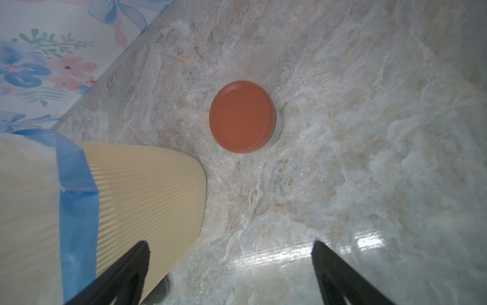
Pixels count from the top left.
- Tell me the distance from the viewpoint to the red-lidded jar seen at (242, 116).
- 20.8cm
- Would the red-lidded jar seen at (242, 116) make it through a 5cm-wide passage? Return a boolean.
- false
